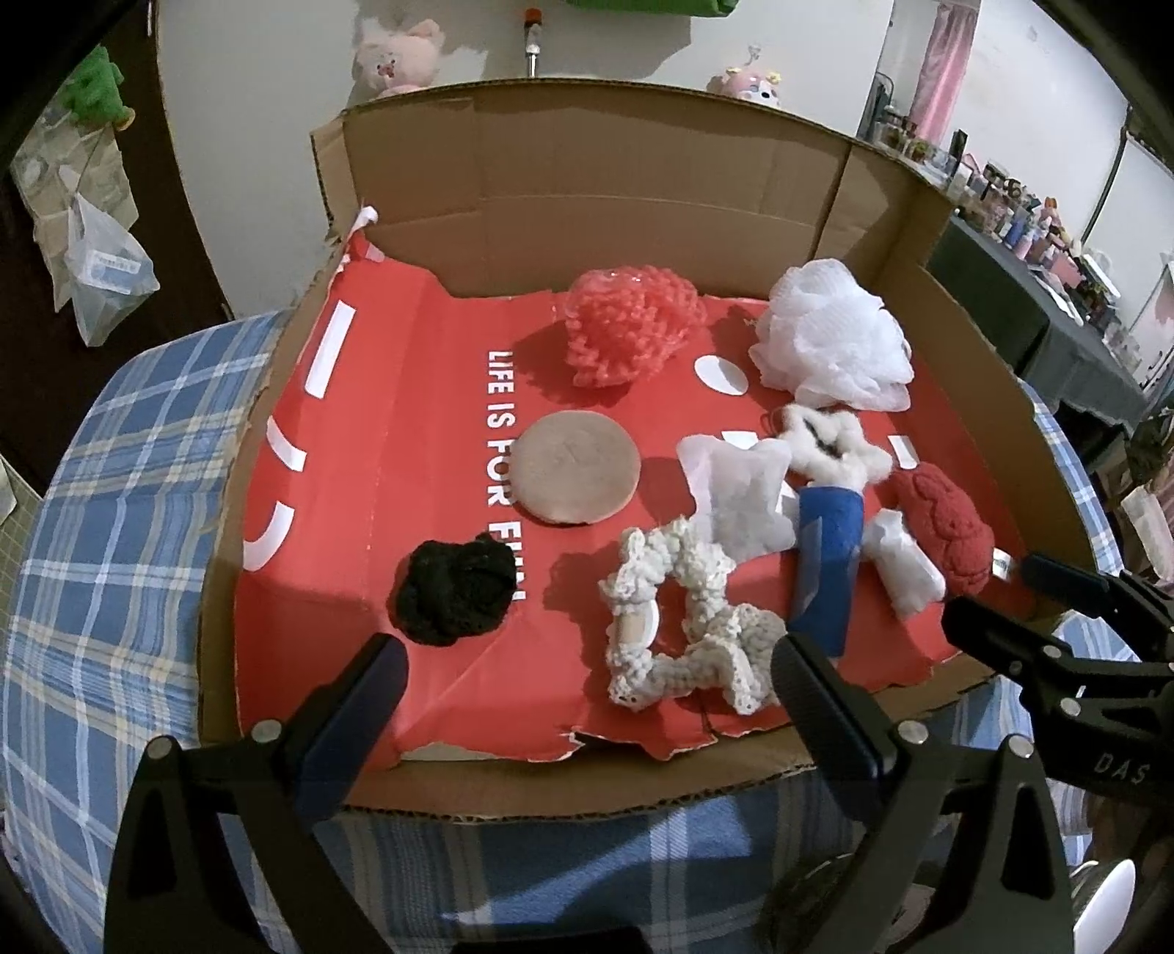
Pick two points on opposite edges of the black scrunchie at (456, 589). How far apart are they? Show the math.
Real span ≈ 3.2 cm
Edge pixels: (445, 542), (459, 639)
Span in pixels = √((459 − 445)² + (639 − 542)²) = 98 px
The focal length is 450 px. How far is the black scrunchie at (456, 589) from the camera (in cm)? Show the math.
Distance from the camera = focal length × real span ÷ span in pixels = 450 × 3.2 ÷ 98 = 14.7 cm
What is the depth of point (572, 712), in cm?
14.0
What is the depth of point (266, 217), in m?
0.770
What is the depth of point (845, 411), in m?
0.223
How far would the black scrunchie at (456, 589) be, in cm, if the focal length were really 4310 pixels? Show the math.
Distance from the camera = focal length × real span ÷ span in pixels = 4310 × 3.2 ÷ 98 = 140.7 cm
